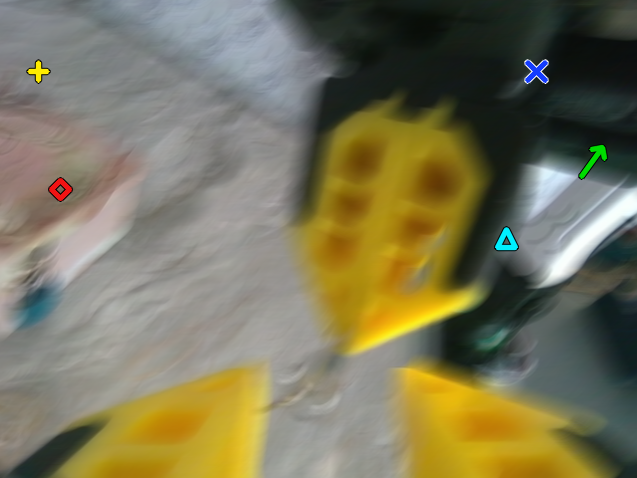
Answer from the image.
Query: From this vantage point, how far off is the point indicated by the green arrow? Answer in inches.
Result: 4.1 inches
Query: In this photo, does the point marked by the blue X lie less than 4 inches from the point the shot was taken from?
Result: yes
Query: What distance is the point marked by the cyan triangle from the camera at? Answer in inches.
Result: 3.6 inches
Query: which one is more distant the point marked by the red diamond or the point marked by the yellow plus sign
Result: the point marked by the yellow plus sign
